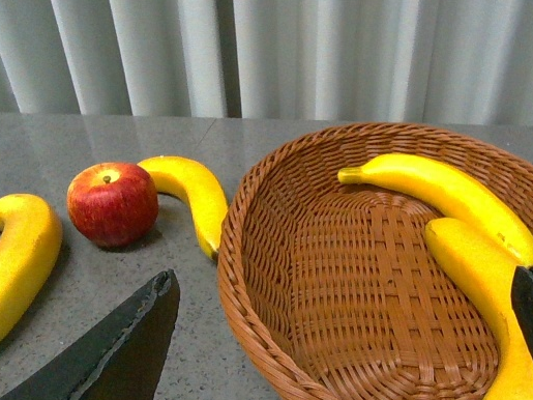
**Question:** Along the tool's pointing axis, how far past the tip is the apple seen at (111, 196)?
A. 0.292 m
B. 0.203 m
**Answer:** B

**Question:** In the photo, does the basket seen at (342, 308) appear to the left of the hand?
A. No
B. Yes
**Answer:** A

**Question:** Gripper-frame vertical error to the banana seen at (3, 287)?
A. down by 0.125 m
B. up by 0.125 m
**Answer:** A

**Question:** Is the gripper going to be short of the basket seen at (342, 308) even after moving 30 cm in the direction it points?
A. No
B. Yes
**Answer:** A

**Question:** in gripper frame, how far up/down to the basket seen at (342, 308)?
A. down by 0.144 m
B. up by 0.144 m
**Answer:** A

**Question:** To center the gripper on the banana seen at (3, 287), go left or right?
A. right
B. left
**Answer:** B

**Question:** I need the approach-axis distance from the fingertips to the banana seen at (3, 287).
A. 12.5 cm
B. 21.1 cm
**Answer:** A

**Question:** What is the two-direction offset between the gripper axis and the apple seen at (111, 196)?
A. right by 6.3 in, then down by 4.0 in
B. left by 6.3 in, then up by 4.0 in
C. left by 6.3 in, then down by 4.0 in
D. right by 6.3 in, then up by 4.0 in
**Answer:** C

